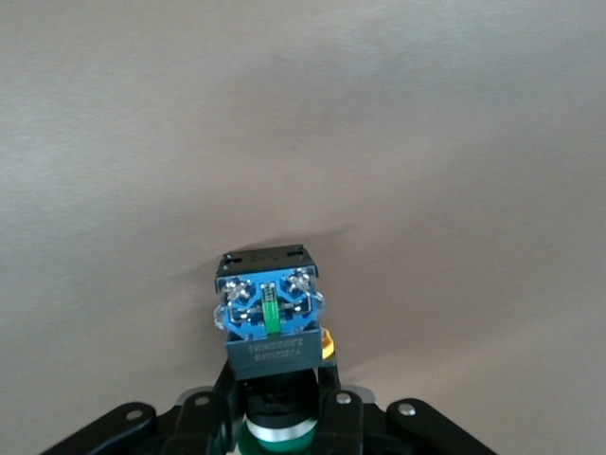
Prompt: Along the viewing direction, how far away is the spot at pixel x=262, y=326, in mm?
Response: 121 mm

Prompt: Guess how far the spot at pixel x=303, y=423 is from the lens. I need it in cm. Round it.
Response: 13 cm

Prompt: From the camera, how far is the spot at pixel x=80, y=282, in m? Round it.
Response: 0.14 m

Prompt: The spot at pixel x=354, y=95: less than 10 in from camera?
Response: yes

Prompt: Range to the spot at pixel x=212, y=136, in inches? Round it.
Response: 5 in

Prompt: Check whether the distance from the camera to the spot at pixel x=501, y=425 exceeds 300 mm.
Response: no

